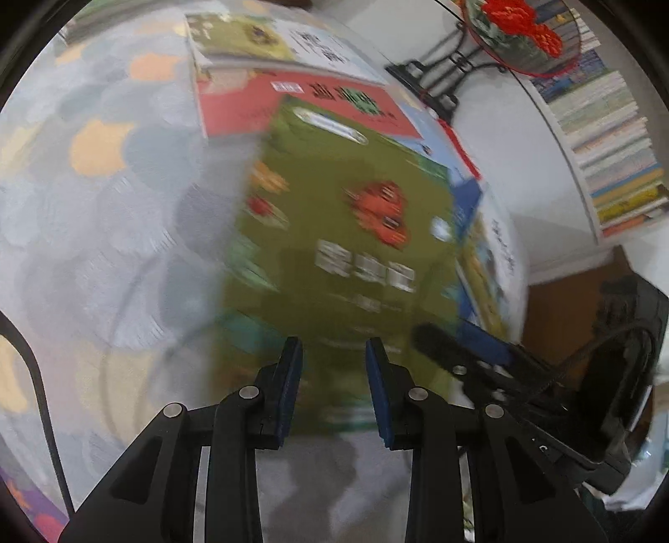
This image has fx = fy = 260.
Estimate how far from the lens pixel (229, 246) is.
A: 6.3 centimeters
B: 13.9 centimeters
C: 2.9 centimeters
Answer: B
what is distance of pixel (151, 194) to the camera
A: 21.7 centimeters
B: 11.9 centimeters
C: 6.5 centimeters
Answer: B
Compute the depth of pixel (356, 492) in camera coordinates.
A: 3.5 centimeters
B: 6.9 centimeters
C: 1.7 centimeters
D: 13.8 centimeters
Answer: D
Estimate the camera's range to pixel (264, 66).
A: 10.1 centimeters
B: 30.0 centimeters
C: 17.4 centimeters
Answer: C
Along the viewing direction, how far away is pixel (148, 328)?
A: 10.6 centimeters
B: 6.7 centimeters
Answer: A
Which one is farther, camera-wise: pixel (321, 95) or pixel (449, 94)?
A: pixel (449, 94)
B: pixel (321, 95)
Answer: A
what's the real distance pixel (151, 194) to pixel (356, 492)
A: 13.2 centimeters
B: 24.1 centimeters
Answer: B
